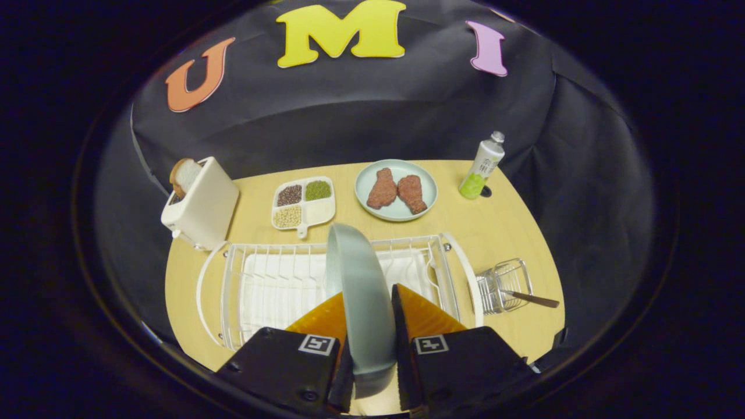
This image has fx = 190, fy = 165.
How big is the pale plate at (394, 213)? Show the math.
Physical size: about 20.9 cm
Edges: (355, 190), (437, 190)
Apparent size = 437 - 355 = 82 px
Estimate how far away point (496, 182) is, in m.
0.514
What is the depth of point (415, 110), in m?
0.497
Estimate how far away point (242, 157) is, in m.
0.514
